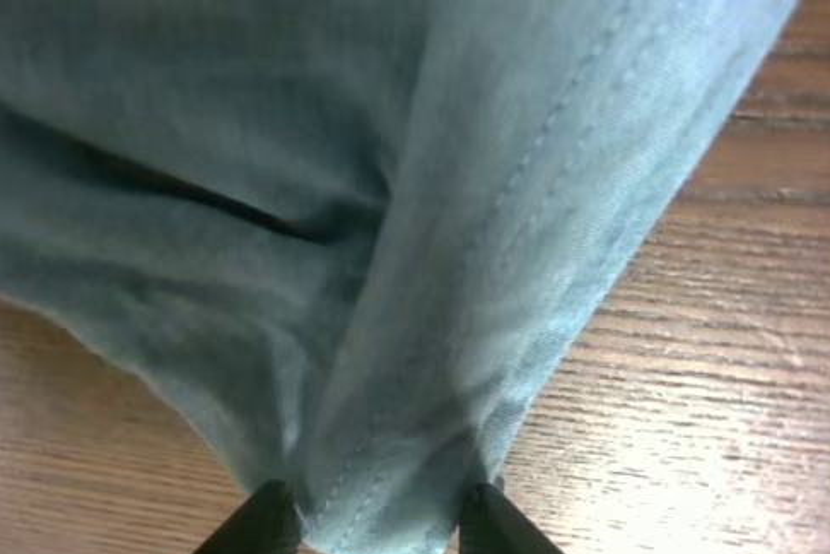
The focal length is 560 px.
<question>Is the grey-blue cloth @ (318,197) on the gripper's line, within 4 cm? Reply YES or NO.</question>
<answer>NO</answer>
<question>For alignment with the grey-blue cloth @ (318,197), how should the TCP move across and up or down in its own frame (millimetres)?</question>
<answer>The gripper should go 9 mm to the left and 50 mm up.</answer>
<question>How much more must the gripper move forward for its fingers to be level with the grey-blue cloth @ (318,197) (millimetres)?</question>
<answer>Still 16 mm.</answer>
